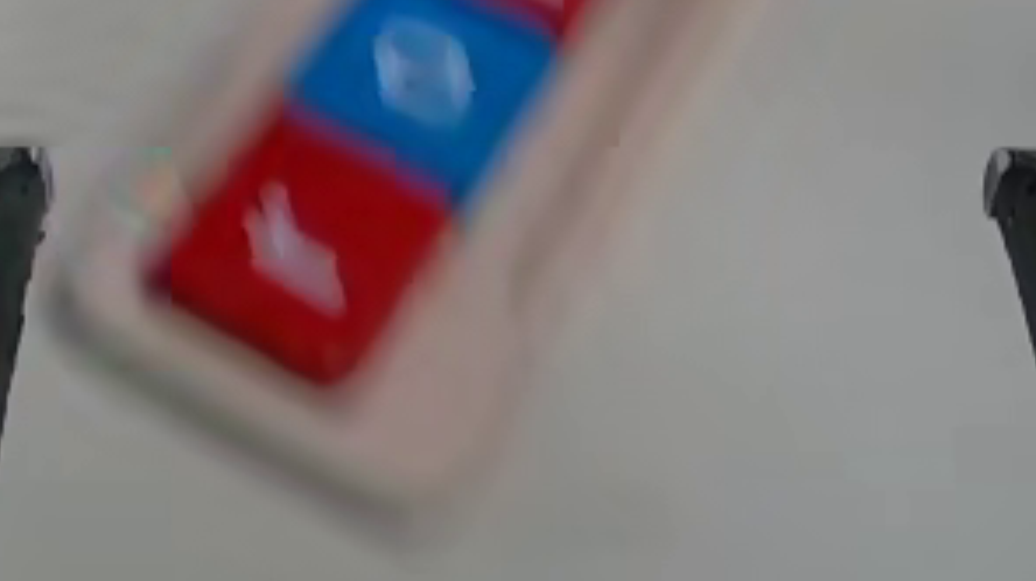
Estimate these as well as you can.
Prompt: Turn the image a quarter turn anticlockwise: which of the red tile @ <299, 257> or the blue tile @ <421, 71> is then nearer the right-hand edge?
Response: The red tile.

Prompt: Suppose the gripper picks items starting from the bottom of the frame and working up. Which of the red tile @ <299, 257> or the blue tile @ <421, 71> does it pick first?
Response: The red tile.

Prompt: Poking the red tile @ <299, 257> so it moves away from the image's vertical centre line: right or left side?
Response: Right.

